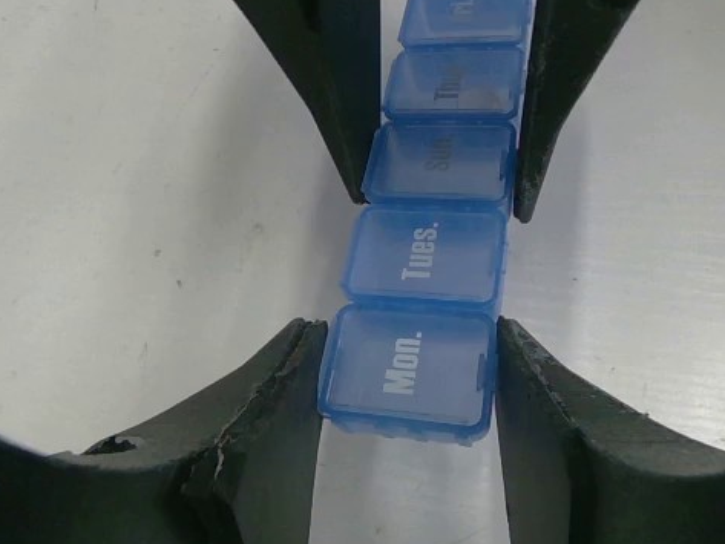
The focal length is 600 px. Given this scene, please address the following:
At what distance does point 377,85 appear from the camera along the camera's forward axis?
0.170 m

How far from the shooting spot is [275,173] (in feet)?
0.780

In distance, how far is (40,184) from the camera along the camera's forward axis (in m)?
0.257

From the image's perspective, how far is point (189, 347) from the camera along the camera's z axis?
21.7 centimetres

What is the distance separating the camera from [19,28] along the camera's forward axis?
295 millimetres

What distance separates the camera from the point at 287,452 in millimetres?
104

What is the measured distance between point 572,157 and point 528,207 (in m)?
0.072

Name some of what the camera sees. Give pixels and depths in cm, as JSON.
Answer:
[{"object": "organizer strip", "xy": [425, 258], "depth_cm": 14.6}]

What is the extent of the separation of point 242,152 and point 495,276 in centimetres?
14.0

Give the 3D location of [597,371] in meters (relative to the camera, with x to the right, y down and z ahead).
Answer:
(0.075, 0.032, 0.187)

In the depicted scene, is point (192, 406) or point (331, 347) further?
point (331, 347)

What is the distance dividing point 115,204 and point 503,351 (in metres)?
0.179

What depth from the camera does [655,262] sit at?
197 millimetres

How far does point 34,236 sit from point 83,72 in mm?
81

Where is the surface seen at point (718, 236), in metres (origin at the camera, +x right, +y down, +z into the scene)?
(0.122, -0.012, 0.196)

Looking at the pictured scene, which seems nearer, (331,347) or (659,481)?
(659,481)

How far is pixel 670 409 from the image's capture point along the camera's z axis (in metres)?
0.179

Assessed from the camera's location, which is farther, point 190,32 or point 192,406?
point 190,32
